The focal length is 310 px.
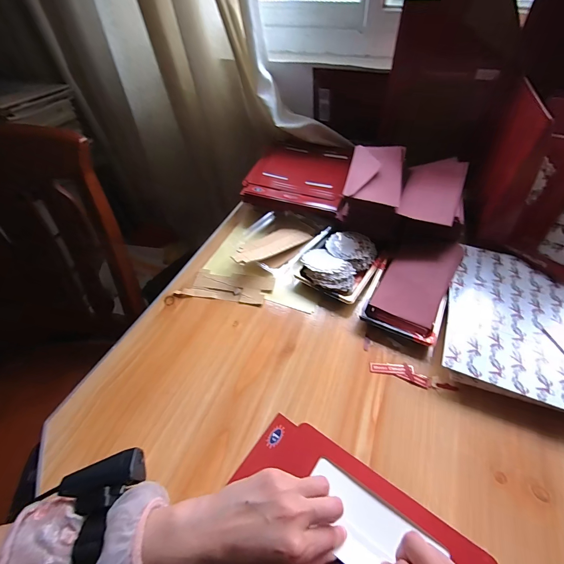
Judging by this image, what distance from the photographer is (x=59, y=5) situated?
769 mm

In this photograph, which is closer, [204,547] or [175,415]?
[204,547]

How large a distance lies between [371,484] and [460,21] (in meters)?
0.745

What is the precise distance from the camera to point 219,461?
1.205 feet

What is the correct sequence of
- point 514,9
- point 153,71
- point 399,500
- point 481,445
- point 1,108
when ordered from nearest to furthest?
point 399,500 → point 481,445 → point 514,9 → point 1,108 → point 153,71

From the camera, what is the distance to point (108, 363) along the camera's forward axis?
1.501ft

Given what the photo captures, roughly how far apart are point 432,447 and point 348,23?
2.692ft

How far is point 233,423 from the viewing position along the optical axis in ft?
1.293

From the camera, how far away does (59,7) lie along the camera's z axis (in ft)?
2.533

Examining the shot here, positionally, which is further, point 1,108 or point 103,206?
point 1,108

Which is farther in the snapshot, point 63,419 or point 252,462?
point 63,419

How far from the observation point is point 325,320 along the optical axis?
0.501m

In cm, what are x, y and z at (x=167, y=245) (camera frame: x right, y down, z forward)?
(-44.5, -14.3, 121.6)

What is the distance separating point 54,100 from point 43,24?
0.570 ft

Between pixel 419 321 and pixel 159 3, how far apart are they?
0.814 meters

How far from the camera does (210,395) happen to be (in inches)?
16.52

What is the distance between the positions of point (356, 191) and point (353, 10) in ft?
1.414

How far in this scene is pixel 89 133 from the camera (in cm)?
96.3

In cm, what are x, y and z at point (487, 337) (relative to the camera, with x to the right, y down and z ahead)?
(28.5, 7.6, 43.4)

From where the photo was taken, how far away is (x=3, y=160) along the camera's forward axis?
788 millimetres

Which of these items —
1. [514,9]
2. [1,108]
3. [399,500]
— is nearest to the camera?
[399,500]

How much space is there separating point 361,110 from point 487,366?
2.391 feet

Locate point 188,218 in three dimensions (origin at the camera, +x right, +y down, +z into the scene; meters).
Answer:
(-0.354, -0.242, 1.190)
